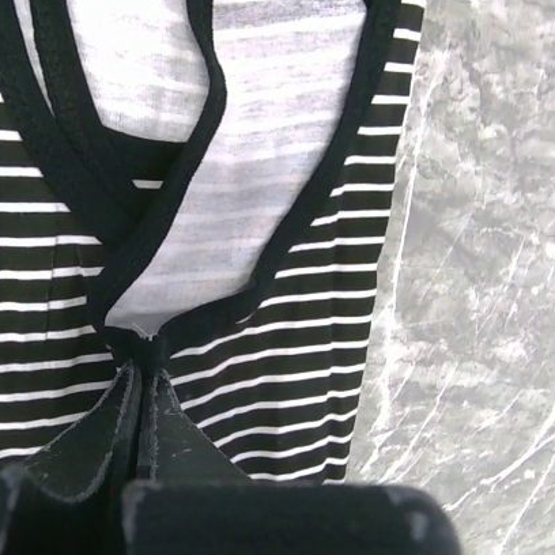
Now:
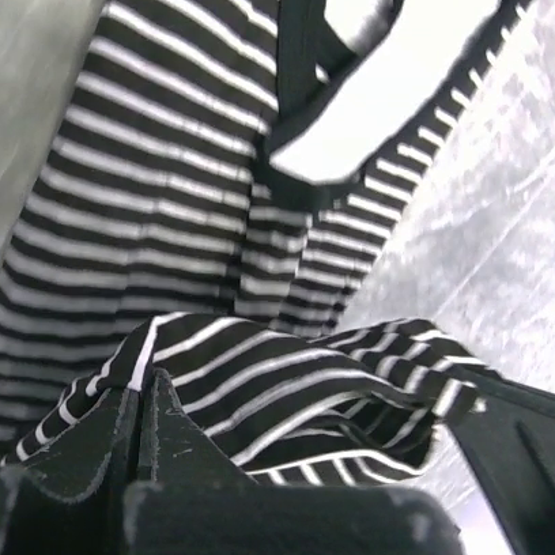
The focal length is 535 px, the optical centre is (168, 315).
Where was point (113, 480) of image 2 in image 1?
on the gripper
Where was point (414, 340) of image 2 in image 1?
out of view
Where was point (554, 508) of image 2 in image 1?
out of view
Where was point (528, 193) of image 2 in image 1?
[532, 471]
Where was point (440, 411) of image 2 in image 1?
out of view
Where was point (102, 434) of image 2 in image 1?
on the gripper
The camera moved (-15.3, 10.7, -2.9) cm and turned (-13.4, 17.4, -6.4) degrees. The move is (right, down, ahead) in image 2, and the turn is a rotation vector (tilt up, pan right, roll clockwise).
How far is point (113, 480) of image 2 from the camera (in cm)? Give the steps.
Match in image 1: it moves with the camera, so can't triangulate
Depth by eye ≈ 7.4 cm
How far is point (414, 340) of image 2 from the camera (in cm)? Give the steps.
Match in image 1: out of view, so can't triangulate
Depth by eye ≈ 20.7 cm
